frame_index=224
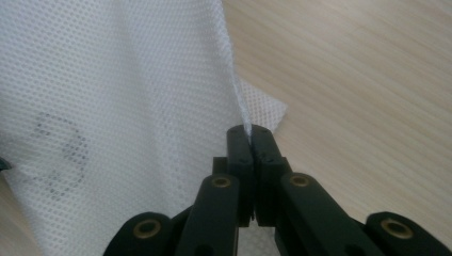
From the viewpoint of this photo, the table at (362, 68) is 21.3cm away.
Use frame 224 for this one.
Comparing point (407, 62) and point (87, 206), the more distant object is point (407, 62).
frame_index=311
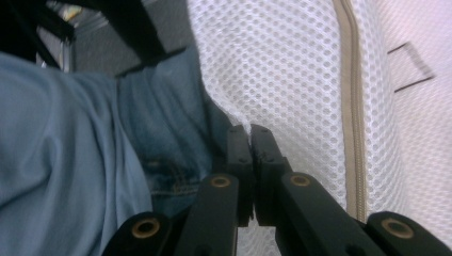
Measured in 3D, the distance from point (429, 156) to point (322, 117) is 11.3cm.
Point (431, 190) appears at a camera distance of 15.4cm.
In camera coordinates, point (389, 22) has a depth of 18.6cm.
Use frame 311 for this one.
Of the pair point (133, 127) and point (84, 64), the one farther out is point (84, 64).
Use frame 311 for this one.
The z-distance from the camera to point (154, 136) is 22.9cm.
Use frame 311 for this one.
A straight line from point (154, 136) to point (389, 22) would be 22.9cm long.
